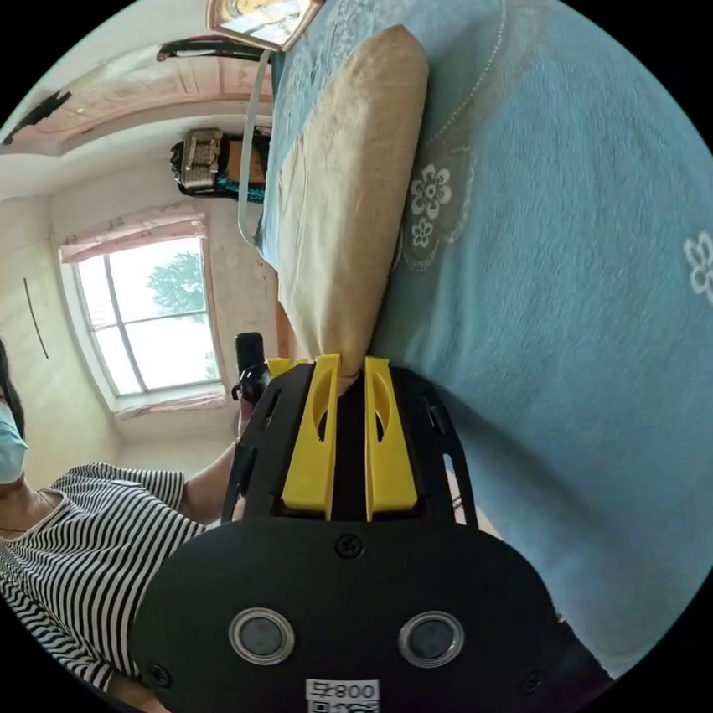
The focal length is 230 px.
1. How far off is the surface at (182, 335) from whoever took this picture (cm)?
around 309.6 cm
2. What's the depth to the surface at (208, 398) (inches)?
around 141.4 in
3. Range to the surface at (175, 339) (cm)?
around 308.5 cm
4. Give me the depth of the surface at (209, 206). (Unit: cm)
around 228.7 cm
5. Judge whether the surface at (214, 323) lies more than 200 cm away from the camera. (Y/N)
Y
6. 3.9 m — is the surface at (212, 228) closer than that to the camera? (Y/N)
Y
